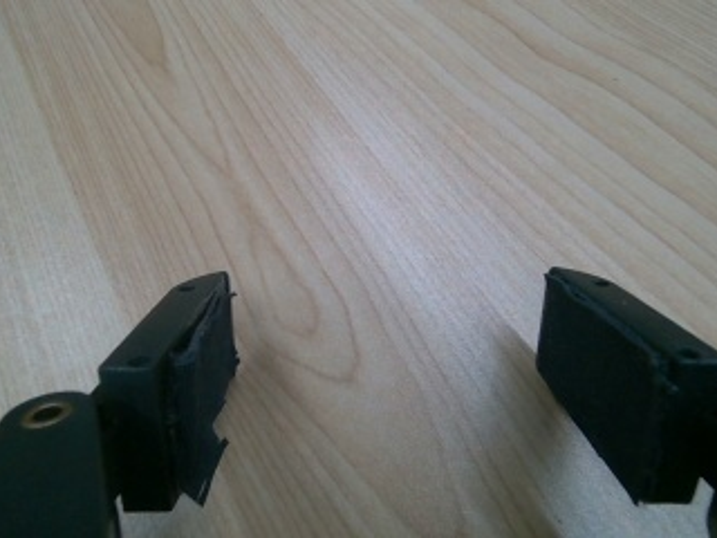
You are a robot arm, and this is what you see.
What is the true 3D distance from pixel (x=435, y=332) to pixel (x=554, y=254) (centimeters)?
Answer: About 3.7 cm, straight-line.
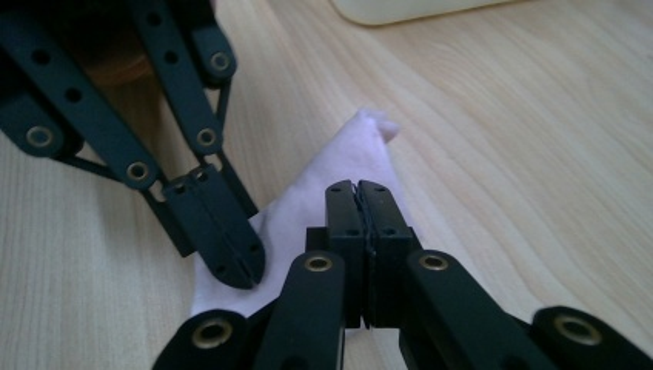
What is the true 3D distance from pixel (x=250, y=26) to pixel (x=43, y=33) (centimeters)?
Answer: About 15.5 cm, straight-line.
